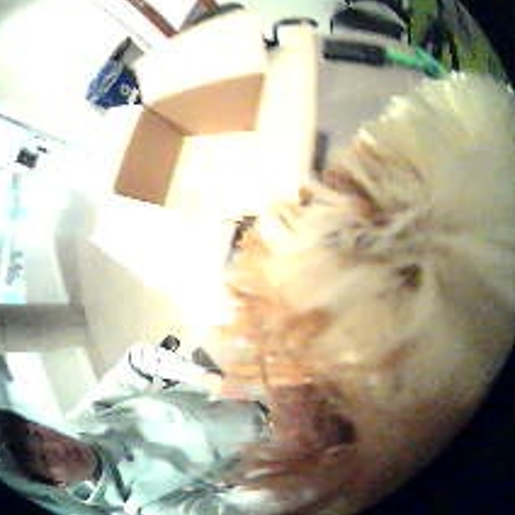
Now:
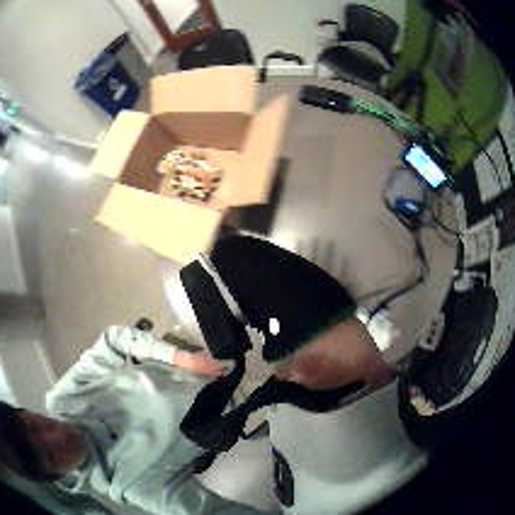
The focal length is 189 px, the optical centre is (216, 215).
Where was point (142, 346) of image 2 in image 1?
[167, 367]
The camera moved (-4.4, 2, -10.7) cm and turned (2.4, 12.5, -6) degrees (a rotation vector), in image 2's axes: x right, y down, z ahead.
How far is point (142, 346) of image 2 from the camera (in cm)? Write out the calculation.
In image 1: (167, 367)
Lens distortion: too large to triangulate
Depth ≈ 45.6 cm
